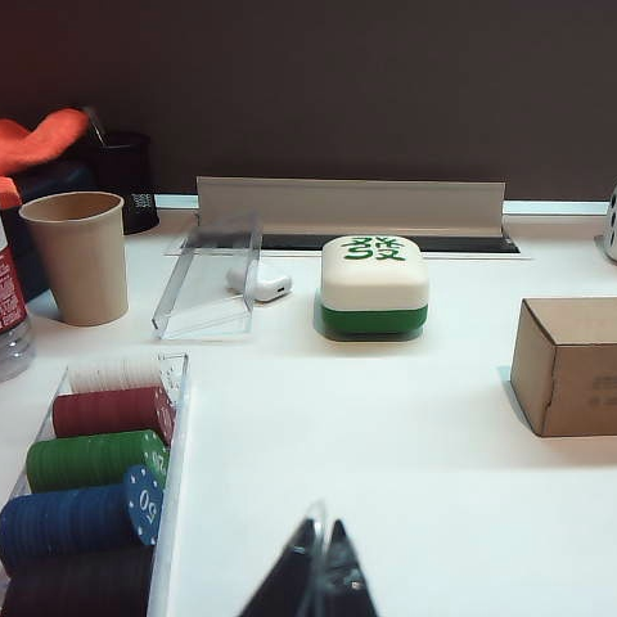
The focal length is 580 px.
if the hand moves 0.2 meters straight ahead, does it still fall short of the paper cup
Yes
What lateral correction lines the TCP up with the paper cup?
0.217 meters left
